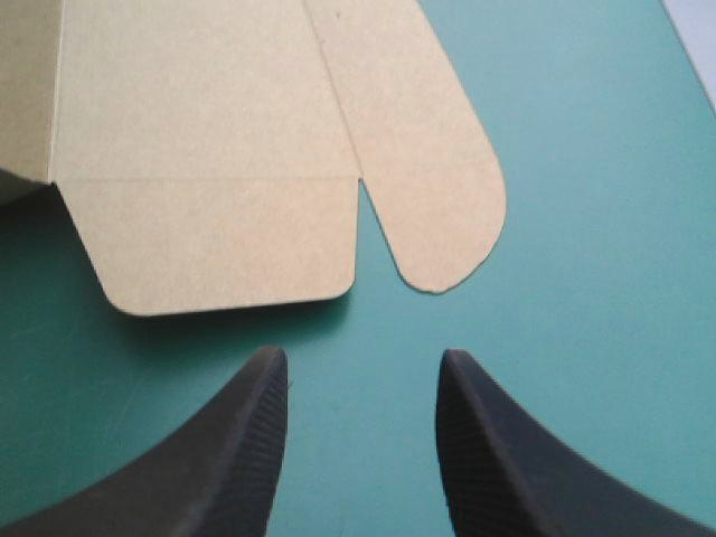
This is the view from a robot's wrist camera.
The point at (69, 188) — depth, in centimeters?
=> 30.8 cm
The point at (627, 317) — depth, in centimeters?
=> 32.9 cm
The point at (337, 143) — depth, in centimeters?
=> 38.4 cm
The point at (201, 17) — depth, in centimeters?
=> 45.1 cm
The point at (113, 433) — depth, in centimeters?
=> 26.3 cm
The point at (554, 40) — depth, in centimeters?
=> 48.4 cm
